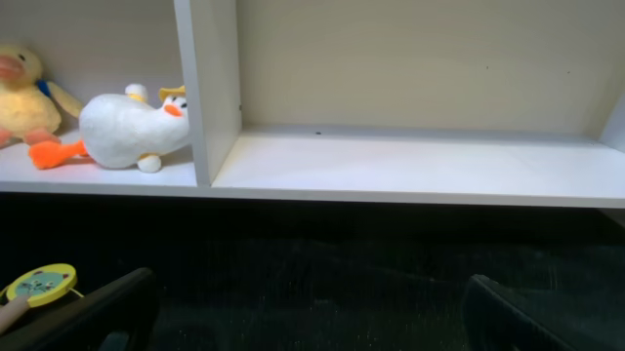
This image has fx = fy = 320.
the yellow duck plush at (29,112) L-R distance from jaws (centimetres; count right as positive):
-34
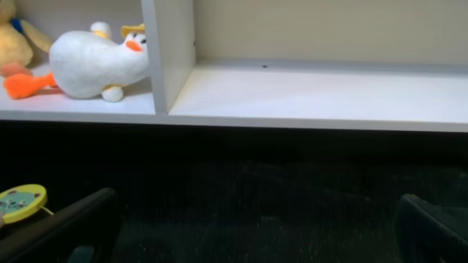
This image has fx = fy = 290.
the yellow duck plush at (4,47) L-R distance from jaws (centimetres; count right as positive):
-34
